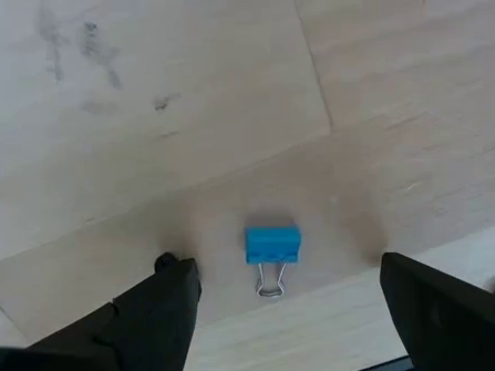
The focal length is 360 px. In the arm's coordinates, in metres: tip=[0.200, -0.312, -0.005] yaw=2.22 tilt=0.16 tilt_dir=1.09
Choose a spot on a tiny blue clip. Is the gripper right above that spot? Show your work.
Tiny blue clip: pixel (272, 246)
Going straight down, the gripper lands at: (288, 265)
Error right in the picture ≈ -0.006 m
Error up in the picture ≈ 0.009 m
Picture right, in the arm's axes = (cos(yaw), sin(yaw)) = (cos(2.22), sin(2.22)) = (-0.605, 0.797)
Picture up, in the arm's axes = (-sin(yaw), cos(yaw)) = (-0.797, -0.605)
Move = error right × picture right + error up × picture up = -0.006 × (-0.605, 0.797) + 0.009 × (-0.797, -0.605) = (-0.004, -0.010) m
New position = tip + move = (0.200, -0.312) + (-0.004, -0.010) = (0.196, -0.322) m
Length of the move = √((-0.004)² + (-0.010)²) = 0.011 m
Lined up (within 0.02 m)? 0.011 < 0.02, so yes
